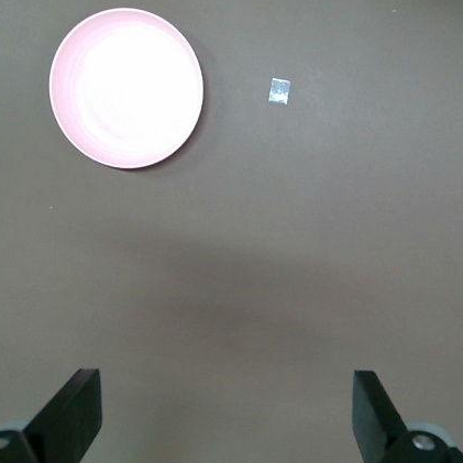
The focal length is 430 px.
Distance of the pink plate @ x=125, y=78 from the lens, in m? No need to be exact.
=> 0.55
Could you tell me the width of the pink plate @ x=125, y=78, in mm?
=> 198
